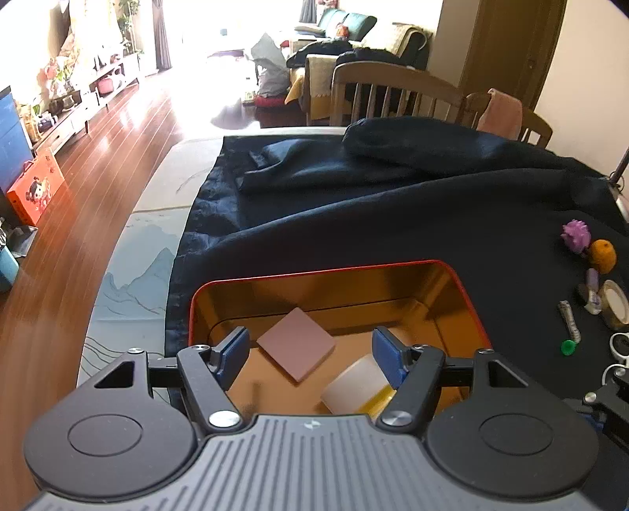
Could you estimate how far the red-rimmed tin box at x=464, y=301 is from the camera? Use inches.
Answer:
Approx. 7 in.
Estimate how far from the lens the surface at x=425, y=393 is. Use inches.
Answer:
Approx. 3 in.
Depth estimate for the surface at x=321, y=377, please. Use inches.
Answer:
Approx. 8 in.
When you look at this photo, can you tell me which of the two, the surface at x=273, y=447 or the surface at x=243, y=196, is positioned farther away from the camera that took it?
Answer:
The surface at x=243, y=196.
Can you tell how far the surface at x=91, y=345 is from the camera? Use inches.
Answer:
Approx. 8 in.
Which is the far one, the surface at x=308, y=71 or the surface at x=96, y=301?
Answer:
The surface at x=308, y=71.
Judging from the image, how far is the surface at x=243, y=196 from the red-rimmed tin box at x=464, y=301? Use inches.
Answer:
Approx. 10 in.
